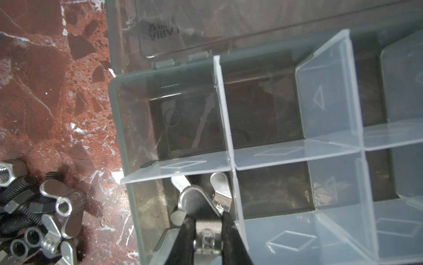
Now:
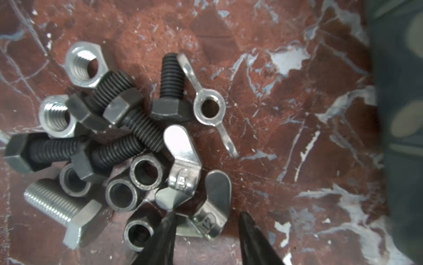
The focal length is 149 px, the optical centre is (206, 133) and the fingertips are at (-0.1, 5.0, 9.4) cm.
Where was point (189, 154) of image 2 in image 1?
[55, 230]
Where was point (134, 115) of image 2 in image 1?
[27, 204]
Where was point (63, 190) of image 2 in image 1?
out of view
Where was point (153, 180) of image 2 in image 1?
[38, 241]
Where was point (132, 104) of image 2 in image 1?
[22, 202]
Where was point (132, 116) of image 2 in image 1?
[25, 206]
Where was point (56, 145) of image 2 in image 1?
out of view
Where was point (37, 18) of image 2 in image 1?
out of view
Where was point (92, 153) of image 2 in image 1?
[1, 225]
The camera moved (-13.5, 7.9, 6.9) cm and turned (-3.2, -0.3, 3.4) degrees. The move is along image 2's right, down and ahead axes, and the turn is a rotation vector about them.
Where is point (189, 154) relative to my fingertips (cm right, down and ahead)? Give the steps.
Same point in image 1: (55, 230)
Lens distortion: small
Corrected for the turn = (55, 230) rotated by (3.2, 0.3, -3.4) degrees = (67, 226)
Disparity in x = 67 - 189 = -122 px
Pixels from centre = 67 - 206 = -139 px
Depth = (focal length × move right - pixels from centre × move ahead) / disparity = (149 × (-13.5) - (-139) × 6.9) / (-122) = (-2011.5 - (-959.1)) / (-122) = -1052.4 / (-122) = 8.6 cm
Right of the camera = (x - centre x) × depth / focal length = (189 - 206) × 8.6 / 149 = -1.0 cm
Down from the camera = (y - centre y) × depth / focal length = (154 - 133) × 8.6 / 149 = 1.2 cm
Offset = (right, down, depth) - fingertips = (-1.0, 1.2, 8.6) - (-0.1, 5.0, 9.4) = (-0.9, -3.8, -0.8) cm
Would closing now pinch that exact spot? no
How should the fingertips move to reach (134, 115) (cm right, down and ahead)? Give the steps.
Same point in image 1: (27, 204)
Lens distortion: small
Corrected for the turn = (27, 204) rotated by (3.2, 0.3, -3.4) degrees = (38, 204)
Disparity in x = 38 - 134 = -96 px
Pixels from centre = 38 - 206 = -168 px
Depth = (focal length × move right - pixels from centre × move ahead) / disparity = (149 × (-13.5) - (-168) × 6.9) / (-96) = (-2011.5 - (-1159.2)) / (-96) = -852.3 / (-96) = 8.9 cm
Right of the camera = (x - centre x) × depth / focal length = (134 - 206) × 8.9 / 149 = -4.3 cm
Down from the camera = (y - centre y) × depth / focal length = (115 - 133) × 8.9 / 149 = -1.1 cm
Offset = (right, down, depth) - fingertips = (-4.3, -1.1, 8.9) - (-0.1, 5.0, 9.4) = (-4.2, -6.1, -0.5) cm
Would closing now pinch that exact spot? no
